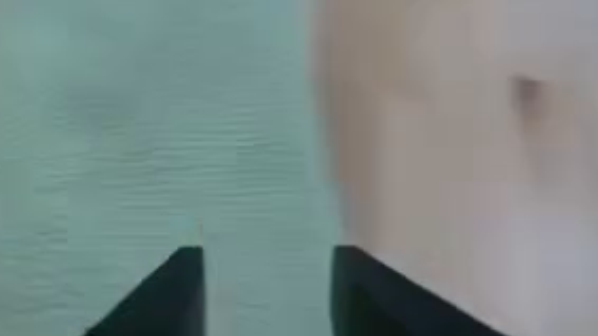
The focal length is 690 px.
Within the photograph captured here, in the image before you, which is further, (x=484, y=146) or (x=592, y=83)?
(x=592, y=83)

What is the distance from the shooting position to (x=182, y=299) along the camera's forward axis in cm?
8.4

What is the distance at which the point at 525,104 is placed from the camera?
0.300 metres

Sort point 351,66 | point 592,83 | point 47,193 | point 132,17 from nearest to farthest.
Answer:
1. point 47,193
2. point 132,17
3. point 351,66
4. point 592,83

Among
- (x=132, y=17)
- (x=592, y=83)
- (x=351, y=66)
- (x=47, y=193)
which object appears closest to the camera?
(x=47, y=193)

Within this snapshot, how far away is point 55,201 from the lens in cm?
18.3

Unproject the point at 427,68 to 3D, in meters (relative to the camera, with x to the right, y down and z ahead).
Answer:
(0.050, -0.040, 0.283)

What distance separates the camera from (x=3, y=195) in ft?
0.582

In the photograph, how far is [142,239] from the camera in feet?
0.620

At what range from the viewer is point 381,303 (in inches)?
3.44

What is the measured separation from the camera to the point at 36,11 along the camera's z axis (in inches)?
8.06

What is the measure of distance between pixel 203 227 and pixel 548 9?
22.3 cm

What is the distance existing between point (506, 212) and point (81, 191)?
15.9 cm

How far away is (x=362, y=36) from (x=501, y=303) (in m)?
0.111

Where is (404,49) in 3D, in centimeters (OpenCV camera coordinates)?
(4.1, -4.8, 28.2)

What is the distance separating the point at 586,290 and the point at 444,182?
66 mm

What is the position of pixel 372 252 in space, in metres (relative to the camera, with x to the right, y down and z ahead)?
(0.023, 0.028, 0.231)

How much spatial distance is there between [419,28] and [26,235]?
0.606ft

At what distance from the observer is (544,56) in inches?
12.66

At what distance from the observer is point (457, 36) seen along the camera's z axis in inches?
11.83

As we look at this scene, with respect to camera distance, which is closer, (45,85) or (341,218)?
(45,85)

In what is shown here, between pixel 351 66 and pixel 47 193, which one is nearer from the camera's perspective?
pixel 47 193

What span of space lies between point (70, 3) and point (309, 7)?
0.316 feet
